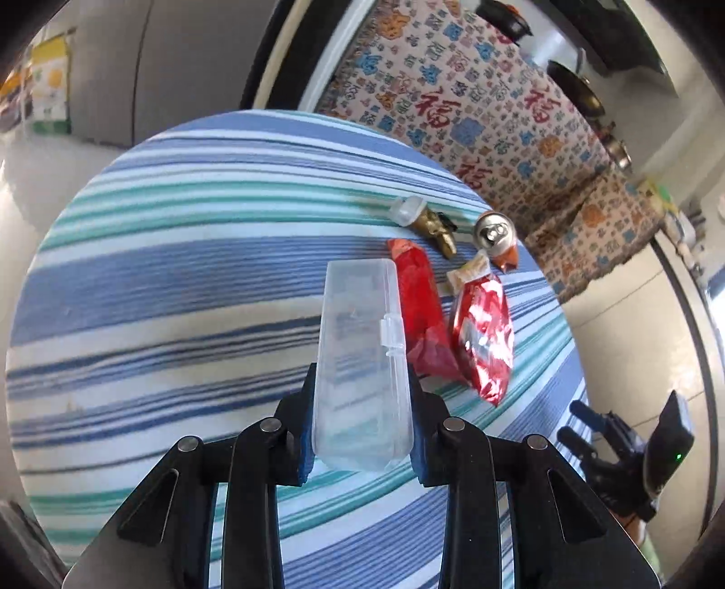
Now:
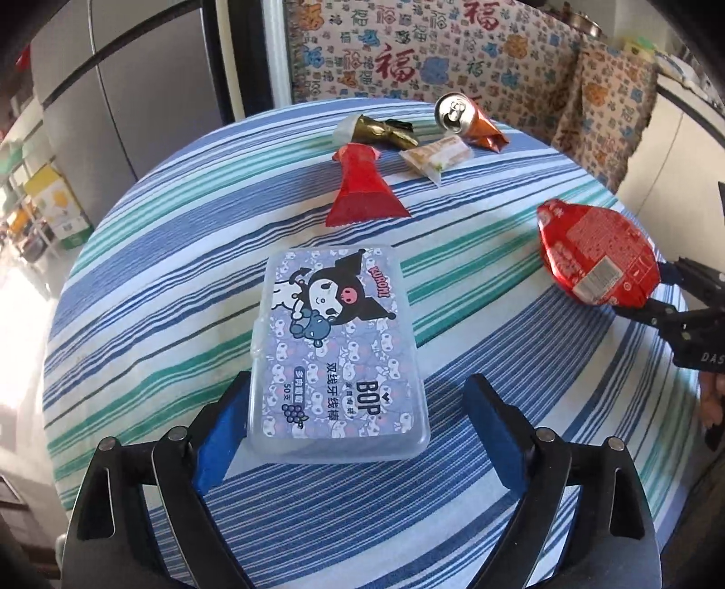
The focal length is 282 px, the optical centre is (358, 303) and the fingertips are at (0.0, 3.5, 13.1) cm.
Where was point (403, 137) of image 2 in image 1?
[448, 241]
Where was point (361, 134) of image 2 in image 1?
[418, 224]
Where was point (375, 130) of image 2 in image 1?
[431, 227]
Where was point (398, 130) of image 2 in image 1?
[446, 232]
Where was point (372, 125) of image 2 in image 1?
[430, 220]
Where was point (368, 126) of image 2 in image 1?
[428, 221]
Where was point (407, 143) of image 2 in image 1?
[447, 248]
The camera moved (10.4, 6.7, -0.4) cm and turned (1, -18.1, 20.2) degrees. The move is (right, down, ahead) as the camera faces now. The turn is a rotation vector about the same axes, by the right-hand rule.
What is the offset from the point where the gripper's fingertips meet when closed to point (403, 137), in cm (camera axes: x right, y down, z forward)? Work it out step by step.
Same point in image 1: (448, 241)
Lens distortion: significant, but it mostly cancels in the depth
Corrected for the turn = (448, 241) rotated by (-1, 18.1, -20.2) degrees = (526, 188)
Parallax in x = 526 − 403 = 123 px
Pixels from centre = 526 − 358 = 168 px
Depth = (focal length × move right − pixels from centre × move ahead) / parallax = (282 × 10.4 − 168 × (-0.4)) / 123 = (2932.8 − (-67.2)) / 123 = 3000 / 123 = 24.4 cm
Right of the camera ≈ 4.5 cm
Down from the camera ≈ -16.7 cm
From the fingertips = (right, down, depth) − fingertips = (4.5, -16.7, 24.4) − (0.0, 3.5, 13.1) = (4.5, -20.2, 11.3) cm
Between the fingers? no
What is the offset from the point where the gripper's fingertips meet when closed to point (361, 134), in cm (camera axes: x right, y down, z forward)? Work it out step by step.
Same point in image 1: (418, 224)
Lens distortion: significant, but it mostly cancels in the depth
Corrected for the turn = (418, 224) rotated by (-1, 18.1, -20.2) degrees = (483, 187)
Parallax in x = 483 − 361 = 122 px
Pixels from centre = 483 − 358 = 125 px
Depth = (focal length × move right − pixels from centre × move ahead) / parallax = (282 × 10.4 − 125 × (-0.4)) / 122 = (2932.8 − (-50)) / 122 = 2982.8 / 122 = 24.4 cm
Right of the camera ≈ 0.3 cm
Down from the camera ≈ -16.9 cm
From the fingertips = (right, down, depth) − fingertips = (0.3, -16.9, 24.4) − (0.0, 3.5, 13.1) = (0.3, -20.4, 11.3) cm
Between the fingers? no
